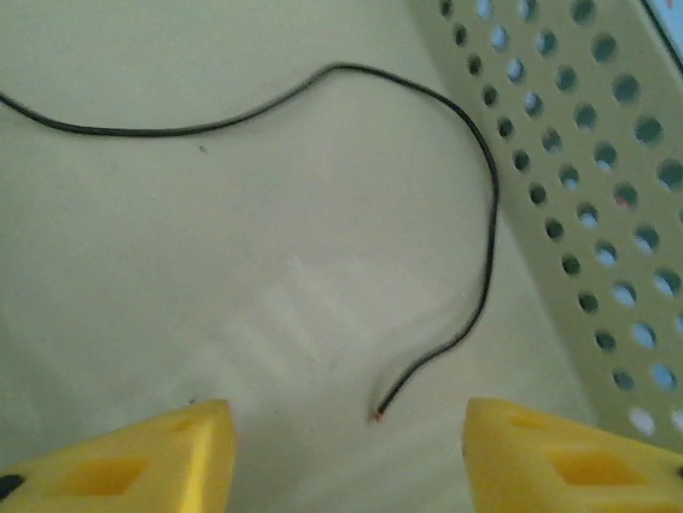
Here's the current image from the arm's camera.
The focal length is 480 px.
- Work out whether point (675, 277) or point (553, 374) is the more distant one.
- point (553, 374)
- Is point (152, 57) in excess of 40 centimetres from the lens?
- no
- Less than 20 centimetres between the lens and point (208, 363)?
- yes
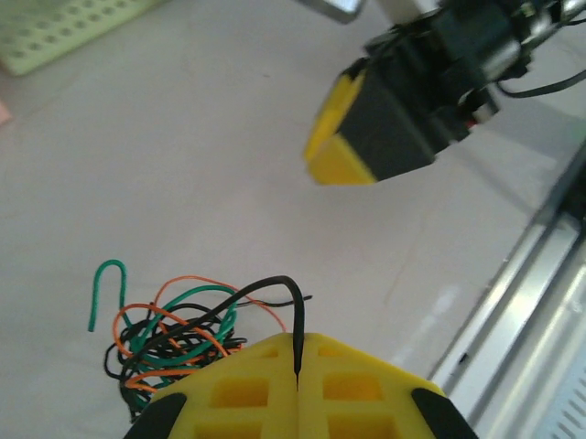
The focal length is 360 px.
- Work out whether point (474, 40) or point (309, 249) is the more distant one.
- point (309, 249)
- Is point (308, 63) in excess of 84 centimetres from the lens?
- no
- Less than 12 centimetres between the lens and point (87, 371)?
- no
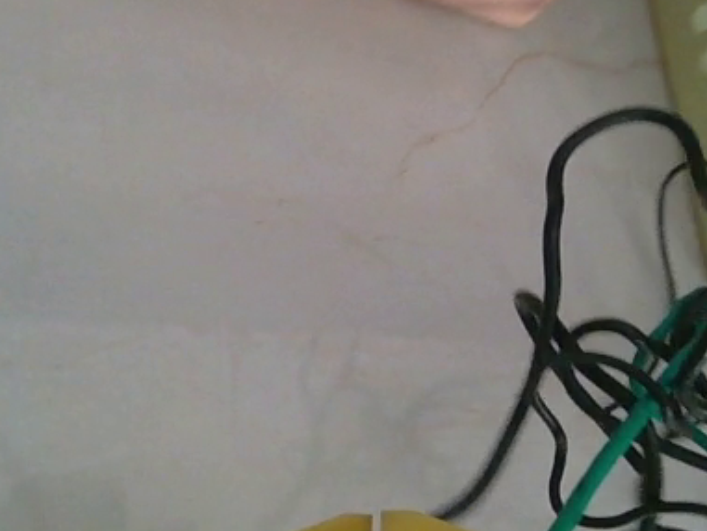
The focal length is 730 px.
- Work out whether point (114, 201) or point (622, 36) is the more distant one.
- point (622, 36)
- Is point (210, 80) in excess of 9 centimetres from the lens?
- yes
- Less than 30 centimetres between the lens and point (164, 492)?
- yes
